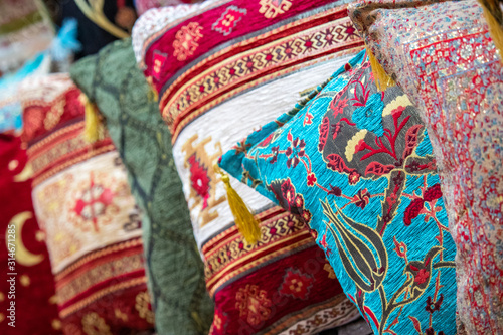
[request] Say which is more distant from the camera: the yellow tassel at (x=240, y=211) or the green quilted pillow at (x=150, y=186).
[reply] The green quilted pillow.
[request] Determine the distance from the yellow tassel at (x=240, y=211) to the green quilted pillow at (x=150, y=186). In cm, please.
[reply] 25.9 centimetres.
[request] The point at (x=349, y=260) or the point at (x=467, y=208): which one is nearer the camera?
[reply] The point at (x=467, y=208).
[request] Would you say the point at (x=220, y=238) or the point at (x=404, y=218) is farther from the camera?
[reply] The point at (x=220, y=238).
